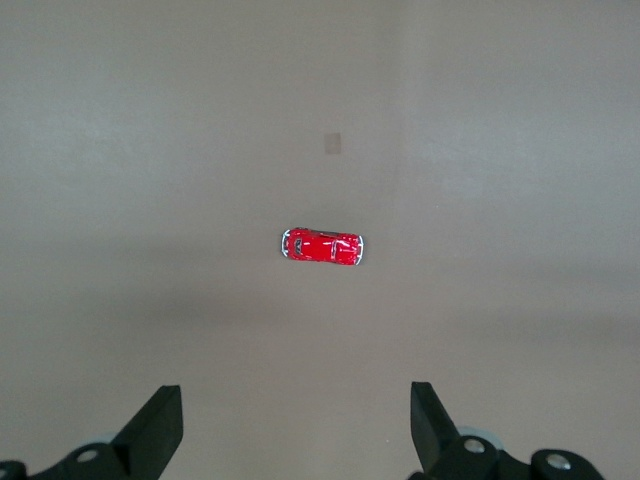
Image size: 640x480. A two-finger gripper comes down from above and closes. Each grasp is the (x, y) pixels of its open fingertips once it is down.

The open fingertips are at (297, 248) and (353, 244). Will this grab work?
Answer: No

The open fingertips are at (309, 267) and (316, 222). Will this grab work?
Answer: Yes

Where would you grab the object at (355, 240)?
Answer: [[322, 266], [323, 225]]

